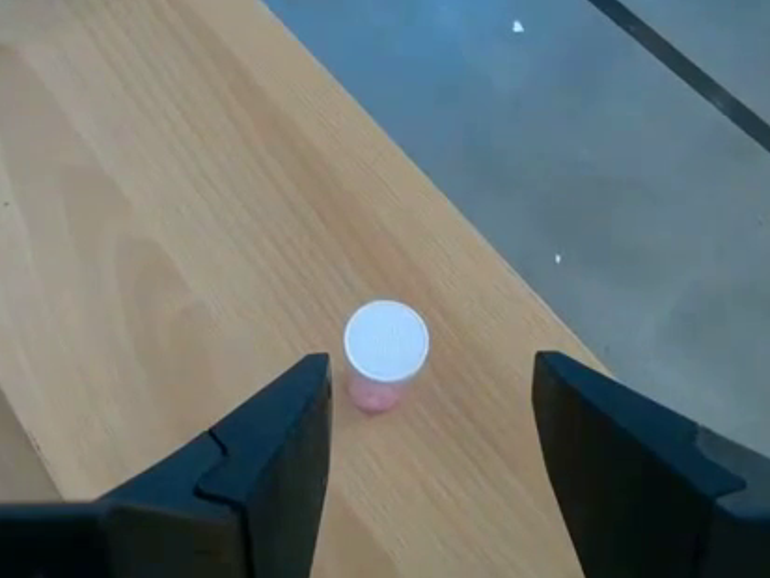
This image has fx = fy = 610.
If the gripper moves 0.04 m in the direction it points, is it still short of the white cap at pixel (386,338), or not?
Yes.
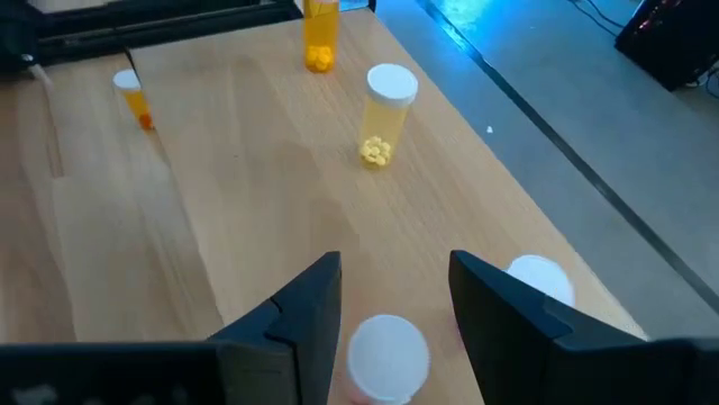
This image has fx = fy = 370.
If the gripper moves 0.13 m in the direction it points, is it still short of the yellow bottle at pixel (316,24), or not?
Yes.
